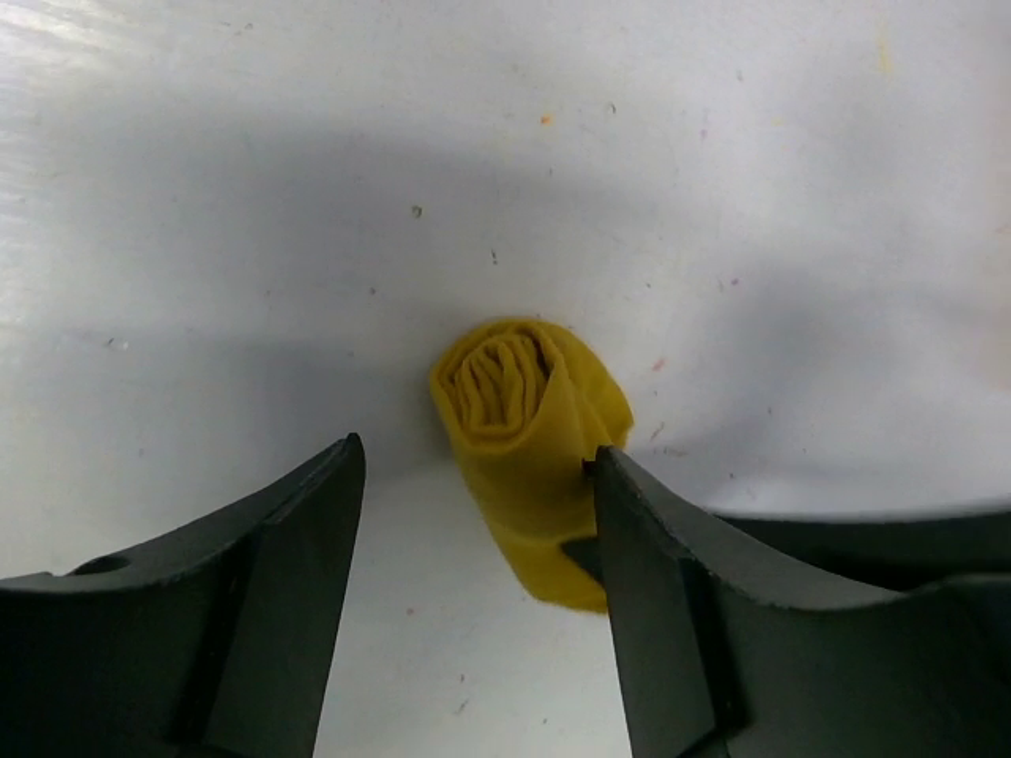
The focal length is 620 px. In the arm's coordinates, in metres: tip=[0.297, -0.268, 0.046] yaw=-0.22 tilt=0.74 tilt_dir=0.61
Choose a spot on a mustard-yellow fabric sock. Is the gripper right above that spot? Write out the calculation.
Mustard-yellow fabric sock: at (528, 403)
Going straight down, the gripper lands at: (451, 434)
Offset right in the image ~ 0.018 m
Offset up in the image ~ 0.007 m
Image right, in the arm's axes = (cos(yaw), sin(yaw)) = (cos(-0.22), sin(-0.22)) = (0.976, -0.218)
Image up, in the arm's axes = (-sin(yaw), cos(yaw)) = (0.218, 0.976)
Move = offset right * image right + offset up * image up = 0.018 * (0.976, -0.218) + 0.007 * (0.218, 0.976) = (0.019, 0.003) m
Target = tip + move = (0.297, -0.268) + (0.019, 0.003) = (0.316, -0.265) m
Length of the move = sqrt(0.019**2 + 0.003**2) = 0.019 m
Lined up (within 0.02 m)? 0.019 < 0.02, so yes
